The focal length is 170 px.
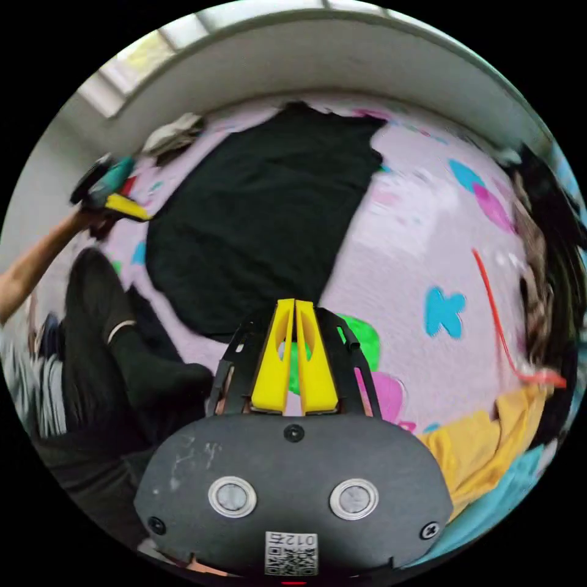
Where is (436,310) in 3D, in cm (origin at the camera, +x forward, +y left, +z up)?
(21.5, -22.4, -2.0)

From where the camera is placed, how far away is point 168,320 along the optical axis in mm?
299

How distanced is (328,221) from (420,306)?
20.3 centimetres

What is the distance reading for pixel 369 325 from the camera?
232 millimetres

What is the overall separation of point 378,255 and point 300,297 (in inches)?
5.56

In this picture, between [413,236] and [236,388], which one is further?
[413,236]

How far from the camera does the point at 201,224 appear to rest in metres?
0.322

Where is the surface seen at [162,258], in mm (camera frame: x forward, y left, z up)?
(332, 313, 93)

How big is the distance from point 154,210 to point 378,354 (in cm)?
70.3

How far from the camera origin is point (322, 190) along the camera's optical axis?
0.285 meters

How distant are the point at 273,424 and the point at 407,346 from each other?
245mm

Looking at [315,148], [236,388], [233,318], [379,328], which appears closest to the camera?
[236,388]

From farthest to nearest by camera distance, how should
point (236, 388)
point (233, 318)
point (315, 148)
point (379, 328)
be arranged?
point (315, 148), point (233, 318), point (379, 328), point (236, 388)

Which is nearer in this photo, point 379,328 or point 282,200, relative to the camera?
point 379,328

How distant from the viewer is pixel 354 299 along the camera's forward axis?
243 mm

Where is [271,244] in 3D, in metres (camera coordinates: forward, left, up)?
(0.281, 0.040, 0.091)

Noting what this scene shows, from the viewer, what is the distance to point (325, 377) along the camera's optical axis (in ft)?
0.220

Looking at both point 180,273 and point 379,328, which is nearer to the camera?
point 379,328

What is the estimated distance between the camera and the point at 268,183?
308 millimetres

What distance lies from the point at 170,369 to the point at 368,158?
0.549m

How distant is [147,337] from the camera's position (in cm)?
28.2

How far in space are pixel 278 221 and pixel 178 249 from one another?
0.234 metres

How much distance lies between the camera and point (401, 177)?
0.874ft
